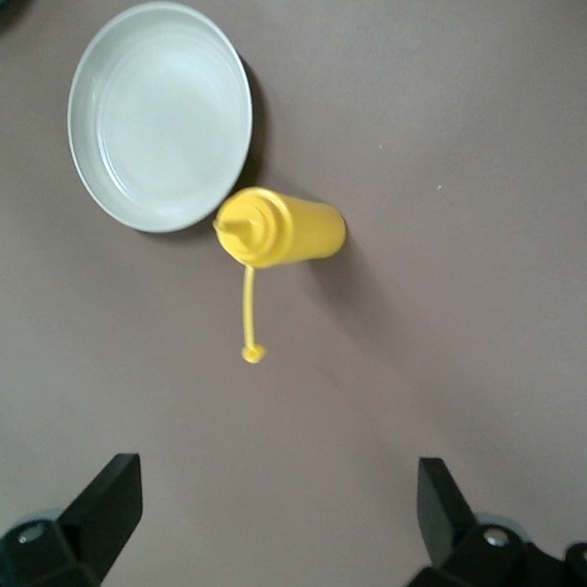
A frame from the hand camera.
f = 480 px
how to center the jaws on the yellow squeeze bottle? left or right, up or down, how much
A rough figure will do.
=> left: 2 centimetres, up: 8 centimetres
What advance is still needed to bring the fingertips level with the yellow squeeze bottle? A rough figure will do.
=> 12 centimetres
